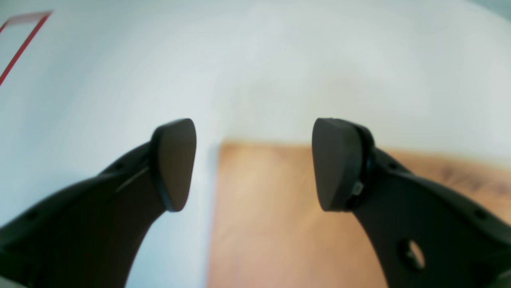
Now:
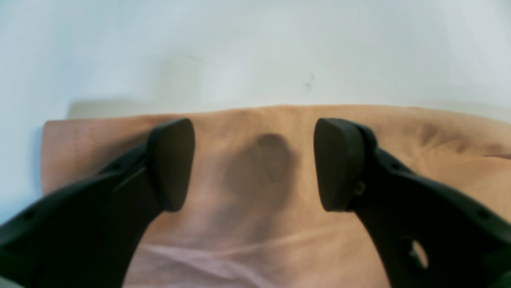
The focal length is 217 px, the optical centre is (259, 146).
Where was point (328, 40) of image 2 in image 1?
[359, 115]
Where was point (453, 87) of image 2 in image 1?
[460, 148]
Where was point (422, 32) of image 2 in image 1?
[431, 110]
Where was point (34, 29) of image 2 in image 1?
[193, 107]
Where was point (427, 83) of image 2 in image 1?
[437, 145]
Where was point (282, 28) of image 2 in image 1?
[328, 108]
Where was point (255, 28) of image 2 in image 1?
[311, 108]
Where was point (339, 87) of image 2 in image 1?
hidden
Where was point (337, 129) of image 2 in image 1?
on the gripper
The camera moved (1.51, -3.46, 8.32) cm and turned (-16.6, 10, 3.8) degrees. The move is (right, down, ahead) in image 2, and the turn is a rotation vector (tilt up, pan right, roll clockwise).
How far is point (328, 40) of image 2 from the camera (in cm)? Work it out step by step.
Same point in image 1: (359, 115)
Lens distortion: small
Without the rotation = (359, 115) rotated by (16.6, -10, -3.8) degrees = (318, 45)
Disparity in x = 318 - 328 = -10 px
Pixels from centre = 318 - 259 = 59 px
Depth = (focal length * move right - pixels from centre * move ahead) / disparity = (217 * 1.51 - 59 * 8.32) / (-10) = (327.67 - 490.88) / (-10) = -163.21 / (-10) = 16.3 cm
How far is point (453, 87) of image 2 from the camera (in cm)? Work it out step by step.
Same point in image 1: (460, 148)
Lens distortion: small
Without the rotation = (460, 148) rotated by (16.6, -10, -3.8) degrees = (404, 76)
Disparity in x = 404 - 453 = -49 px
Pixels from centre = 404 - 259 = 145 px
Depth = (focal length * move right - pixels from centre * move ahead) / disparity = (217 * 1.51 - 145 * 8.32) / (-49) = (327.67 - 1206.4) / (-49) = -878.73 / (-49) = 17.9 cm
